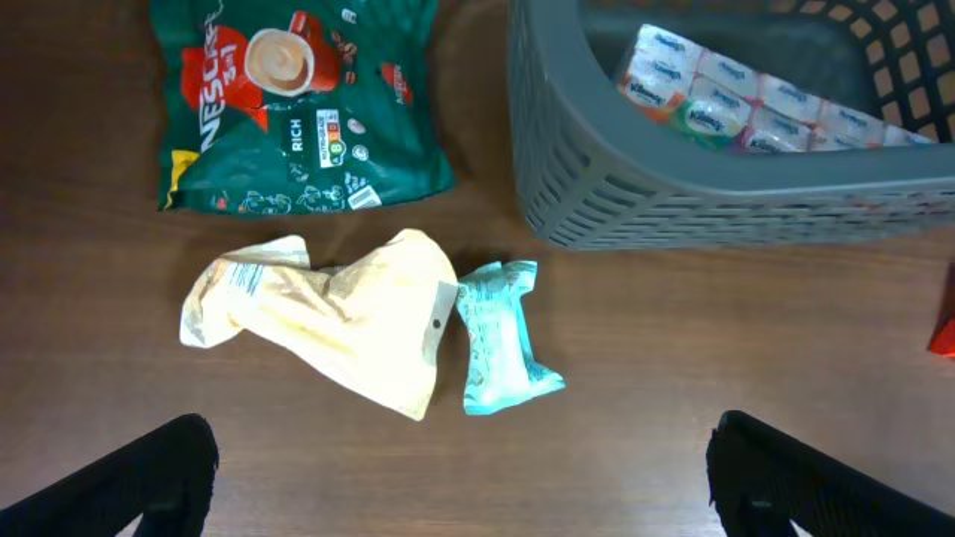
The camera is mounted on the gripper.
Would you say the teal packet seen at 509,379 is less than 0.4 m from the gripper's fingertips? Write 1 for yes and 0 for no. 1
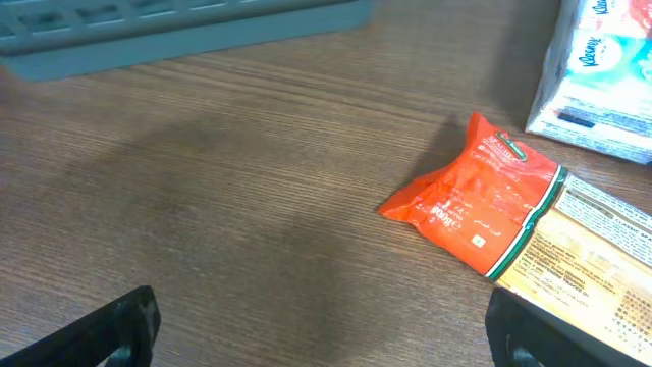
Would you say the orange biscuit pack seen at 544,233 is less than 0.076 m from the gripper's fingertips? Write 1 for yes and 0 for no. 0
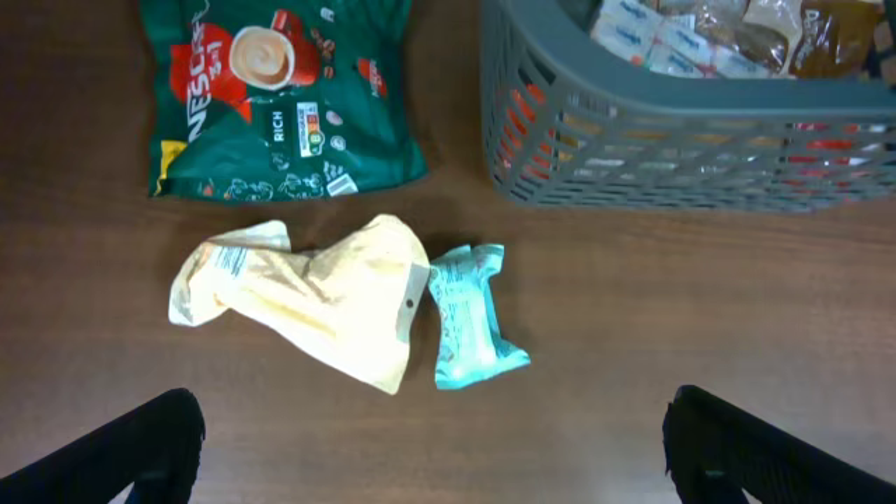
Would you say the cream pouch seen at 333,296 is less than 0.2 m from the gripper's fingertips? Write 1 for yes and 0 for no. 0
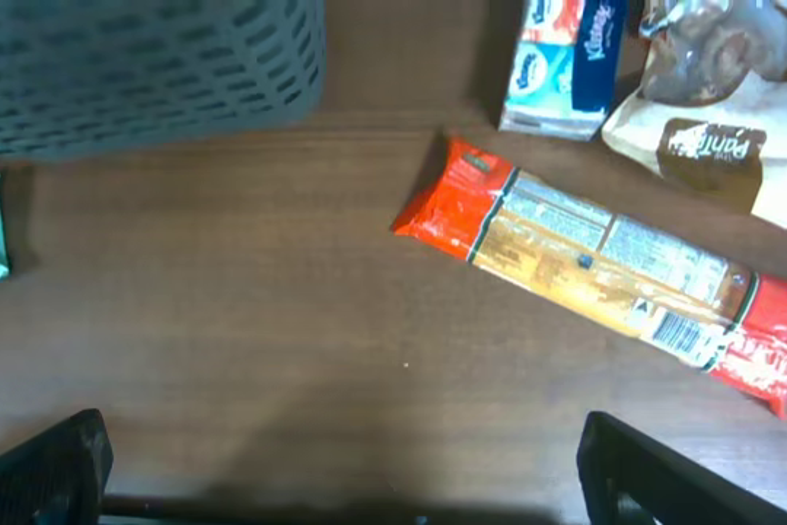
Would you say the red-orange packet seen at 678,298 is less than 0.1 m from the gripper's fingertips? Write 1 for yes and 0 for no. 0
